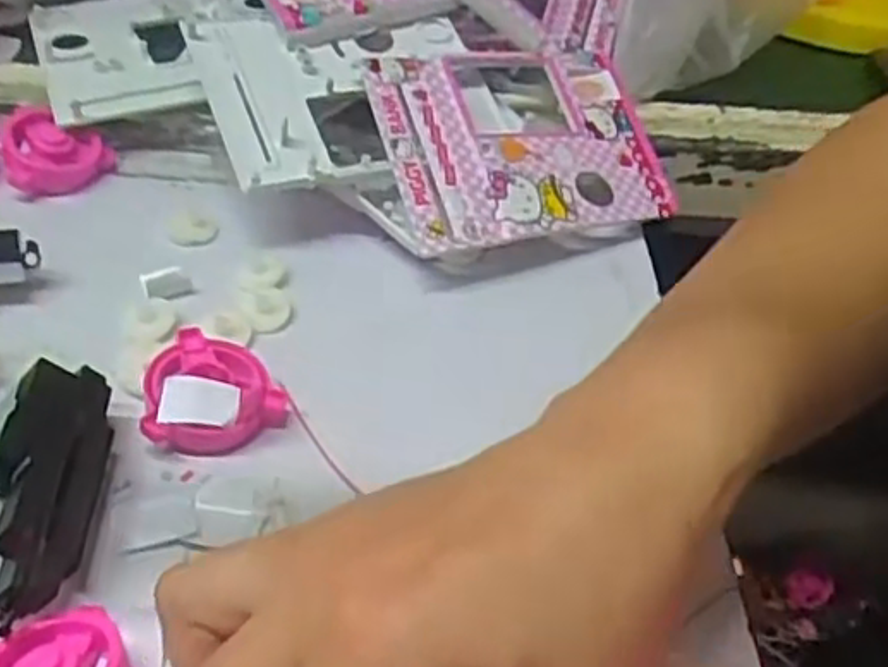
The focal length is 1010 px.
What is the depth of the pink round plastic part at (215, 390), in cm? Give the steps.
Opposite edges: (143, 397), (289, 398)
True size ~ 5.7 cm
Apparent size = sqrt((289 - 143)**2 + (398 - 397)**2) = 146 px
Depth = focal length * true size / apparent size = 1010 * 5.7 / 146 = 39.4 cm
